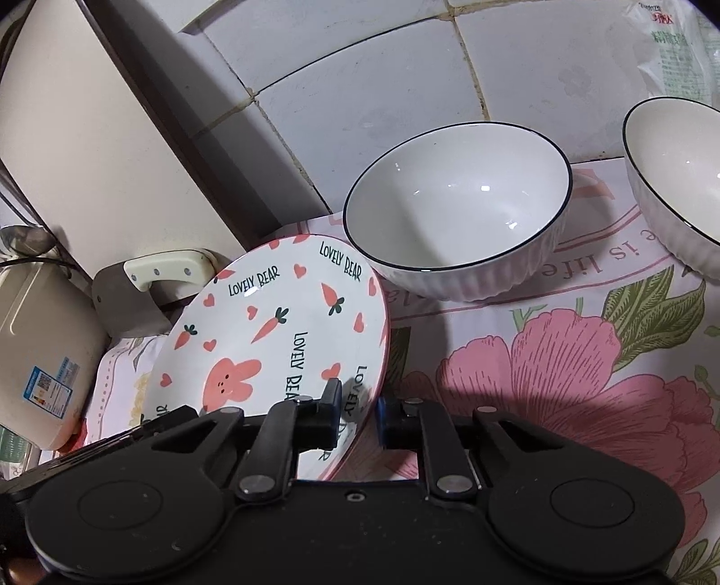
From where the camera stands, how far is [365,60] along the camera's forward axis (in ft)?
0.570

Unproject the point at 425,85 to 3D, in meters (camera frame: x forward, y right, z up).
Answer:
(0.184, 0.048, 0.152)

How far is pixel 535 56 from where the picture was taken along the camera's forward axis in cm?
14.6

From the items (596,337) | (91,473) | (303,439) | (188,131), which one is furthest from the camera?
(188,131)

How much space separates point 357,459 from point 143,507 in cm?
12.5

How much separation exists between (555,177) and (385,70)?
5.19 inches

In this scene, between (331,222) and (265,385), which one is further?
(331,222)

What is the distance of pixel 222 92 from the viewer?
0.197 metres

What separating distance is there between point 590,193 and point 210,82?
28.1cm

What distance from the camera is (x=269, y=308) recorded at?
242mm

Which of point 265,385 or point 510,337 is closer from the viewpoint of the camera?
point 510,337

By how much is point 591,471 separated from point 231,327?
248 mm

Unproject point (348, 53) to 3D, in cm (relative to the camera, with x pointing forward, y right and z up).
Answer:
(17.1, -0.4, 16.9)

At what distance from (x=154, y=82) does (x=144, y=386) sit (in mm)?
279

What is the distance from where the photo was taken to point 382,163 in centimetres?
18.9

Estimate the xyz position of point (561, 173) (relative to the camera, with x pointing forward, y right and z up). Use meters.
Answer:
(0.123, 0.095, 0.063)

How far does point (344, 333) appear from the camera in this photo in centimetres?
19.4

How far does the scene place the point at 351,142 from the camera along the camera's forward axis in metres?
0.230

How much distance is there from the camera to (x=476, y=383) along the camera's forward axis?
0.496 feet

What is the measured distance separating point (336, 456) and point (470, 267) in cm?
8.8

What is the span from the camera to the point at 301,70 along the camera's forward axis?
18.3 centimetres

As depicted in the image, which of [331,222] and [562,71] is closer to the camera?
[562,71]

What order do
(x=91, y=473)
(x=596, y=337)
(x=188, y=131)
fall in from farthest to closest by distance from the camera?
1. (x=188, y=131)
2. (x=596, y=337)
3. (x=91, y=473)
